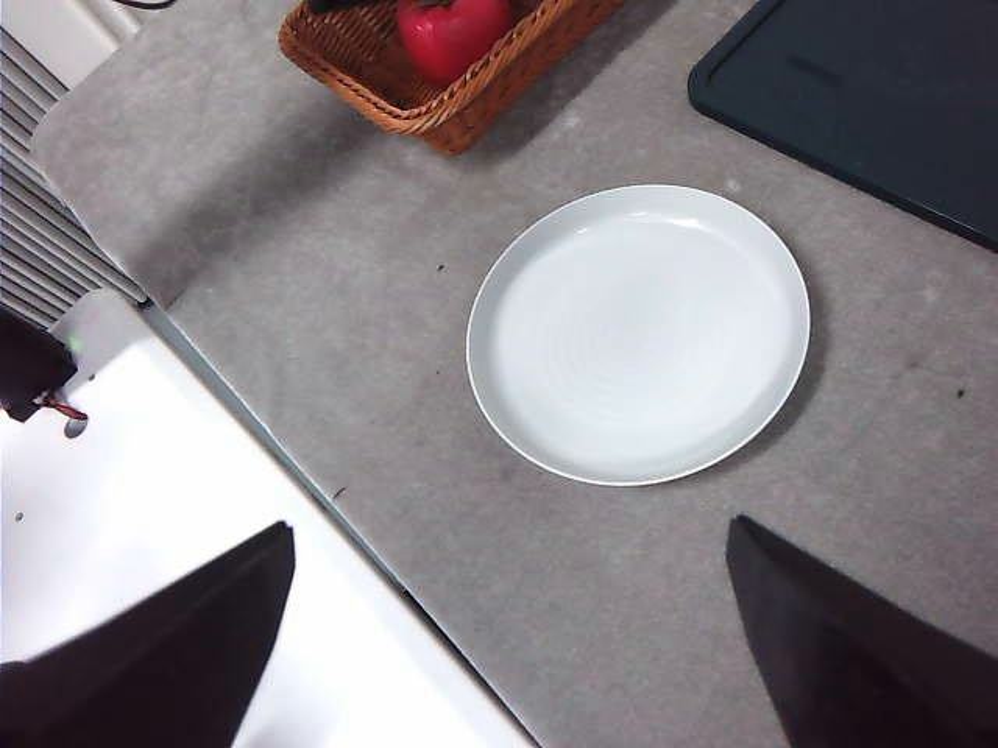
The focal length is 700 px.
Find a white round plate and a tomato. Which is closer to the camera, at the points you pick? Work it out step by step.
White round plate: at (640, 328), depth ≈ 39.5 cm
Tomato: at (445, 35), depth ≈ 47.9 cm
Comparison: 39.5 < 47.9
Closer to the camera: white round plate
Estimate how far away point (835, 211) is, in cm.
39.4
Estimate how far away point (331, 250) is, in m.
0.50
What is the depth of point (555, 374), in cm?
39.8
